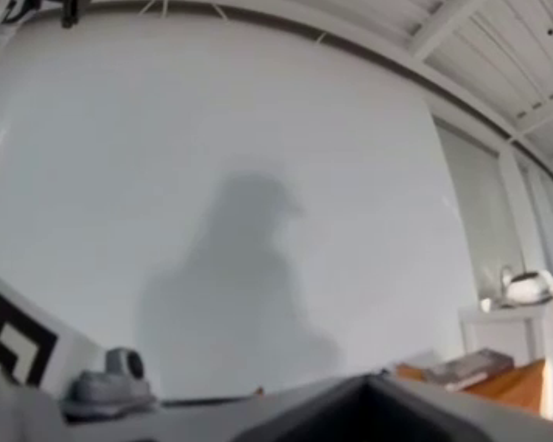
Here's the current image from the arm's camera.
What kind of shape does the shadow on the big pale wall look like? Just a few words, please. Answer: A person wearing a cap
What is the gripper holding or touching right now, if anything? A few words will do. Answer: Nothing that I can see
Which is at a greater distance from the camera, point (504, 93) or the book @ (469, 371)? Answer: point (504, 93)
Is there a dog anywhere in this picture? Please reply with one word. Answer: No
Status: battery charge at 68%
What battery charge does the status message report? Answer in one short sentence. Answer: The battery charge is at 68%.
